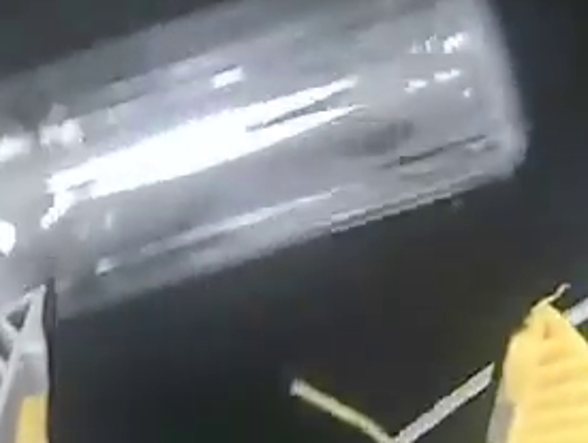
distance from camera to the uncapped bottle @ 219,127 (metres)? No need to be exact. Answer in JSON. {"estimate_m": 0.19}
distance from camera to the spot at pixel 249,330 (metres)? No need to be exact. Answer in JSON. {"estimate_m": 0.22}
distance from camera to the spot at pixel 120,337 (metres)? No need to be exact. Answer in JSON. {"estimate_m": 0.21}
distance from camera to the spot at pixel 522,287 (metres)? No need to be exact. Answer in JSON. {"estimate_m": 0.22}
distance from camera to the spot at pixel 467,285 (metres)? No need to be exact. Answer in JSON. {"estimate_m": 0.22}
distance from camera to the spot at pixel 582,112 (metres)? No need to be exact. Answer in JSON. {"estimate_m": 0.20}
